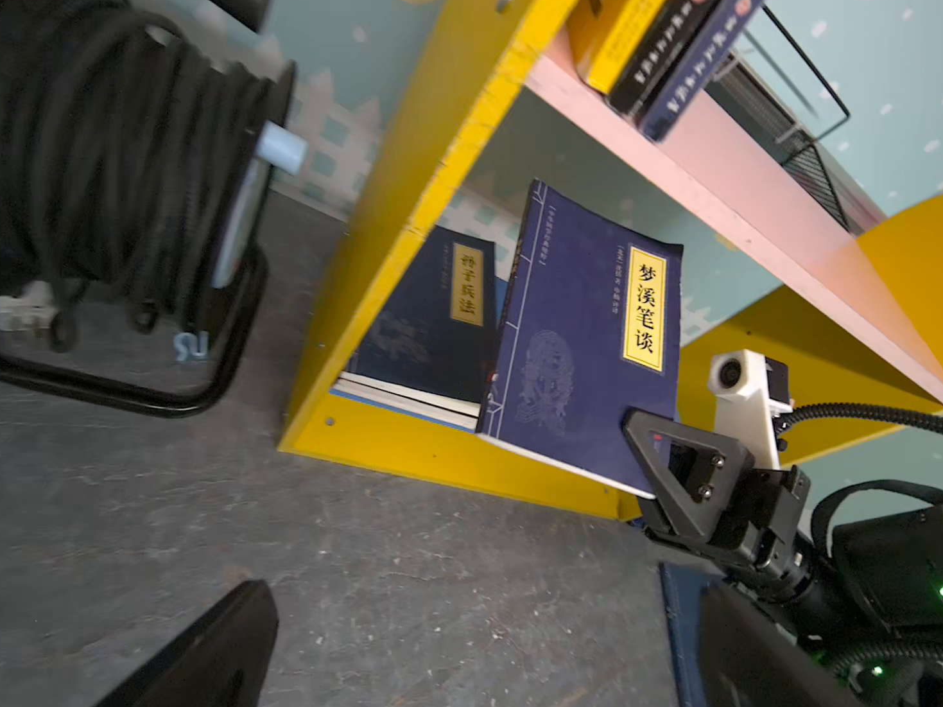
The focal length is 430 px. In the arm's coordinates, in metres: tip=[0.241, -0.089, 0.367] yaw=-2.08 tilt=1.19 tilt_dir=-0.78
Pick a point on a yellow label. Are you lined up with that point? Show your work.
Yellow label: at (647, 267)
Where the gripper would land if lowered vertically: (231, 677)
Gap right in the picture: about 0.156 m
Gap up in the picture: about 0.217 m
Picture right, in the arm's axes = (cos(yaw), sin(yaw)) = (cos(-2.08), sin(-2.08)) = (-0.487, -0.873)
Picture up, in the arm's axes = (-sin(yaw), cos(yaw)) = (0.873, -0.487)
Move = gap right * picture right + gap up * picture up = 0.156 * (-0.487, -0.873) + 0.217 * (0.873, -0.487) = (0.113, -0.242) m
Goal = tip + move = (0.241, -0.089) + (0.113, -0.242) = (0.354, -0.331) m
Distance to move = sqrt(0.113^2 + (-0.242)^2) = 0.267 m
Lined up (within 0.02 m)? 0.267 >= 0.02, so no
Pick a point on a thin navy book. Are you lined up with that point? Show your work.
Thin navy book: at (424, 350)
Where the gripper would land if lowered vertically: (231, 677)
Gap right in the picture: about 0.055 m
Gap up in the picture: about 0.198 m
Picture right, in the arm's axes = (cos(yaw), sin(yaw)) = (cos(-2.08), sin(-2.08)) = (-0.487, -0.873)
Picture up, in the arm's axes = (-sin(yaw), cos(yaw)) = (0.873, -0.487)
Move = gap right * picture right + gap up * picture up = 0.055 * (-0.487, -0.873) + 0.198 * (0.873, -0.487) = (0.146, -0.144) m
Goal = tip + move = (0.241, -0.089) + (0.146, -0.144) = (0.387, -0.233) m
Distance to move = sqrt(0.146^2 + (-0.144)^2) = 0.205 m
Lined up (within 0.02 m)? 0.205 >= 0.02, so no
